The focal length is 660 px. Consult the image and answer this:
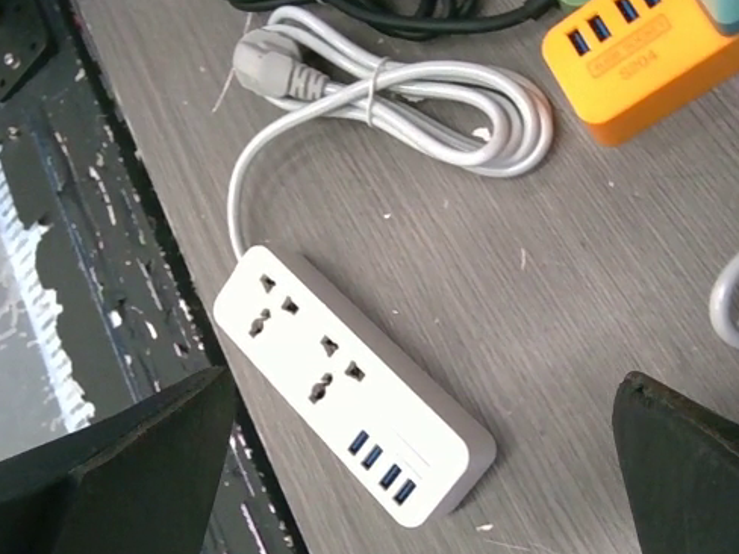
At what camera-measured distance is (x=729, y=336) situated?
22.7 centimetres

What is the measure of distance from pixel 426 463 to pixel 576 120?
0.167m

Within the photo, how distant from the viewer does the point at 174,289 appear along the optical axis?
16.14 inches

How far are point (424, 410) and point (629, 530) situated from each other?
99 millimetres

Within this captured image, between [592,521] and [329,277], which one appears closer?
[592,521]

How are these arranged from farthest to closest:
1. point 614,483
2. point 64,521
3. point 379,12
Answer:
point 379,12, point 614,483, point 64,521

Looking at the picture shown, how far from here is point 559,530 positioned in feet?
0.897

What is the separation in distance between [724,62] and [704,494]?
211 millimetres

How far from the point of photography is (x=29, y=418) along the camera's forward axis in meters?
0.463

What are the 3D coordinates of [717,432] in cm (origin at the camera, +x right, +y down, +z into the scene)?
(5.5, 2.4, 9.7)

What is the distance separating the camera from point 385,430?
0.290 meters

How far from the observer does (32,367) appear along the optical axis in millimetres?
468

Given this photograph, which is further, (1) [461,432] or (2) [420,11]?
(2) [420,11]

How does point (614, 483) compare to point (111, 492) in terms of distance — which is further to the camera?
point (614, 483)

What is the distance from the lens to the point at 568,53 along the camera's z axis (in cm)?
26.6

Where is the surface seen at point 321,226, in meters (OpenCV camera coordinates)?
(-0.025, -0.027, 0.359)

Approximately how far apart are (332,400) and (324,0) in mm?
204

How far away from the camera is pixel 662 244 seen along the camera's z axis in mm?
265

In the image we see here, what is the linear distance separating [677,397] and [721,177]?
176mm

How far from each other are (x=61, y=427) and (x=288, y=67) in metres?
0.283

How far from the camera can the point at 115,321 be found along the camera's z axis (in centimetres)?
43.3

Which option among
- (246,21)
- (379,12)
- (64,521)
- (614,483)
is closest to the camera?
(64,521)

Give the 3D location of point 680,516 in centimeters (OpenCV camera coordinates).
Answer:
(5.2, 4.0, 10.3)
